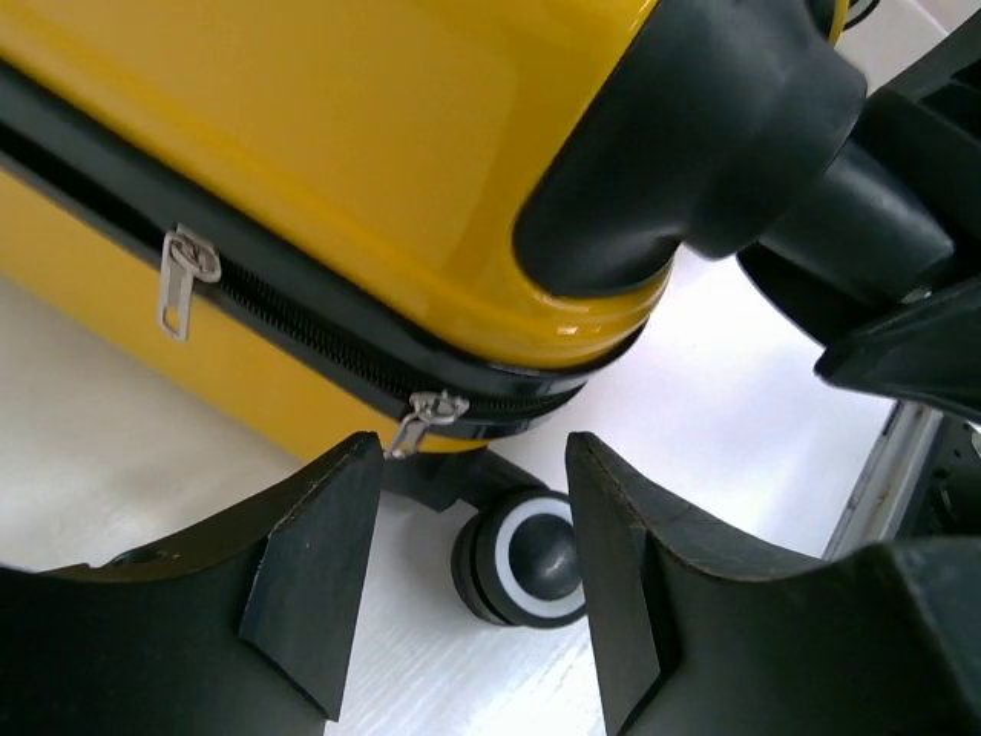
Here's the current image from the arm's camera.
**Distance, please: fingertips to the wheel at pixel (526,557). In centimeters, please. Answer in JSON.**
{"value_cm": 11.0}

